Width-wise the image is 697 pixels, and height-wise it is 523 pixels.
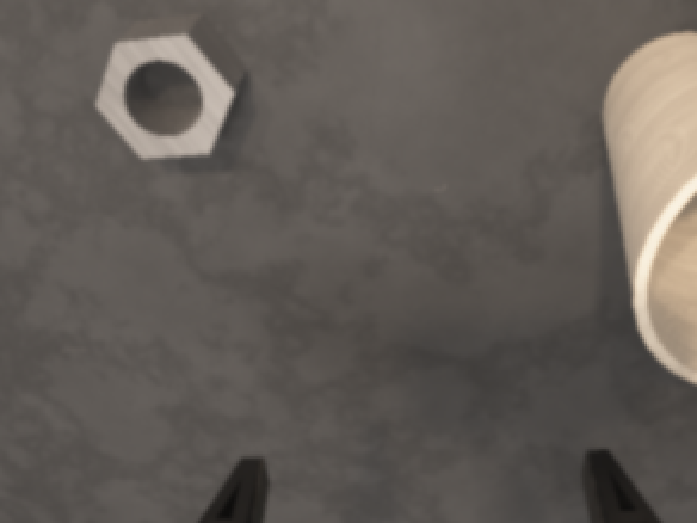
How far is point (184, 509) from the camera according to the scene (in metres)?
0.376

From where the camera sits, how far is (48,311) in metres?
0.307

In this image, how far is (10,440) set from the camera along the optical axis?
0.358 meters

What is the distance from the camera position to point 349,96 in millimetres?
245

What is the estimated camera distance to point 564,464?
1.115 feet
